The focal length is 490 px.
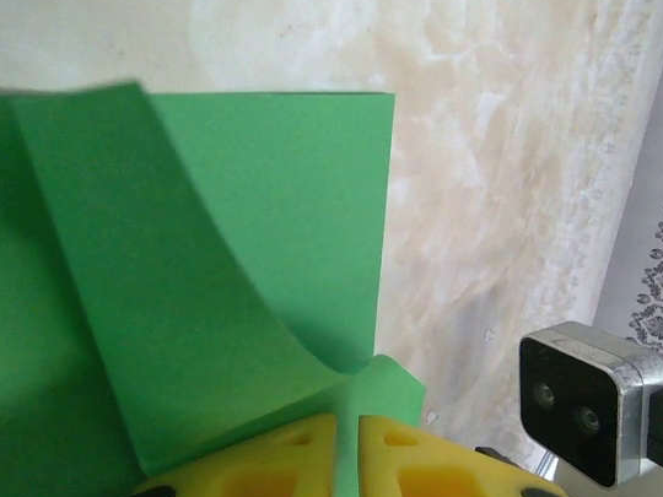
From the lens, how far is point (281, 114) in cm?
7.4

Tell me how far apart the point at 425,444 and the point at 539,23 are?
0.494 feet

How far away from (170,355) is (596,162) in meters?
0.33

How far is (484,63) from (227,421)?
0.12 meters

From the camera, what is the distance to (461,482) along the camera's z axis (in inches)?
2.71

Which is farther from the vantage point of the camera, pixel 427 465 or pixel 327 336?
pixel 327 336

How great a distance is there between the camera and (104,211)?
0.05 meters

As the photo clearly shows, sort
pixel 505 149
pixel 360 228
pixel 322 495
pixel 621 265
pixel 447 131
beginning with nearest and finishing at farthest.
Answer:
1. pixel 322 495
2. pixel 360 228
3. pixel 447 131
4. pixel 505 149
5. pixel 621 265

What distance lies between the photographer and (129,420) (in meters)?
0.06

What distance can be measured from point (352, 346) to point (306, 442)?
30mm

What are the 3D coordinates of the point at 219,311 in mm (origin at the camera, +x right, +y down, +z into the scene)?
(-14, 8, 63)

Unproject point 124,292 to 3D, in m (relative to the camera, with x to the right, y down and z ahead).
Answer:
(-0.023, 0.005, 0.054)

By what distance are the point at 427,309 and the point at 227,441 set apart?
3.36 inches

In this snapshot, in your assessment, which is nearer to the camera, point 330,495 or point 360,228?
point 330,495

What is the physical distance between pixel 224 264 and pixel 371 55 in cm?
5.4

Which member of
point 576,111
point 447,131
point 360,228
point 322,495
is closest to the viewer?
point 322,495

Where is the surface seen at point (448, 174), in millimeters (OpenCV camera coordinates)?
(33, -20, 134)

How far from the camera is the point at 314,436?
0.08m

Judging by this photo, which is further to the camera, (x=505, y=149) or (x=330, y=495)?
(x=505, y=149)

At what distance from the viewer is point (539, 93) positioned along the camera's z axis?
182mm

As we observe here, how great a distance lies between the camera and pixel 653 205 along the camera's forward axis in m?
0.58

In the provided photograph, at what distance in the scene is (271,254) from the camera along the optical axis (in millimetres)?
78

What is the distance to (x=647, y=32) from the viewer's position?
0.37m
